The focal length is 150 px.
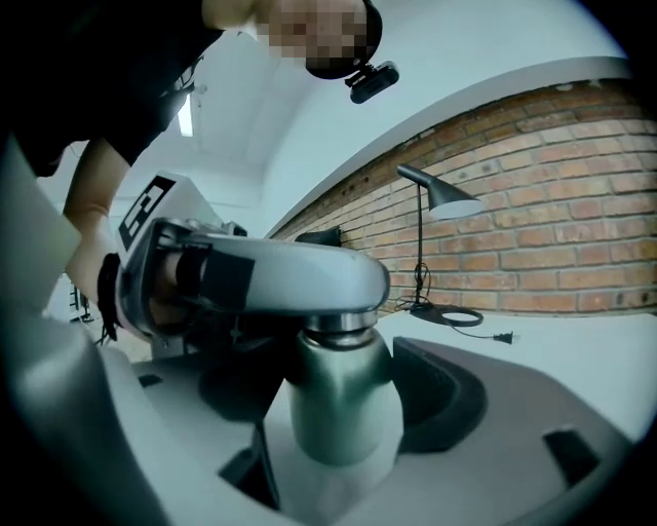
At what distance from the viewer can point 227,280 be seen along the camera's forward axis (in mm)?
51

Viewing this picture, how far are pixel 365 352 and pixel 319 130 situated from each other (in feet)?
4.555

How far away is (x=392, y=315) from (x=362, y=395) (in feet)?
1.349

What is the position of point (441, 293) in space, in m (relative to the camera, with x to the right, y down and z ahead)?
(0.376, 0.109, 0.461)

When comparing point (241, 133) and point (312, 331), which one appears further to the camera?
point (241, 133)

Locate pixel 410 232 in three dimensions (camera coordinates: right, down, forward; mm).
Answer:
(310, -115, 572)

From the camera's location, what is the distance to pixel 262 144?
2495mm

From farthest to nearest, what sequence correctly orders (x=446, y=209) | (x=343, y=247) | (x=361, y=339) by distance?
(x=343, y=247), (x=446, y=209), (x=361, y=339)

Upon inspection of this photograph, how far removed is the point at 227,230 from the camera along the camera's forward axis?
11.7cm

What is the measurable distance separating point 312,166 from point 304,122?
78.9 centimetres

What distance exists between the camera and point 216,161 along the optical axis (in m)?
2.415

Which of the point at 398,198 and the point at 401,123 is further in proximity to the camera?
the point at 398,198

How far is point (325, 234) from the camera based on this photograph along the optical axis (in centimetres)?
89.9

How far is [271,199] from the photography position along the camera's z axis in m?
2.066

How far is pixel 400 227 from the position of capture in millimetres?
609

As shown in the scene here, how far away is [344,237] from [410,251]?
43.0 cm

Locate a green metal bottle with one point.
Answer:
(344, 406)

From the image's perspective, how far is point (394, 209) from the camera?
63.5 centimetres
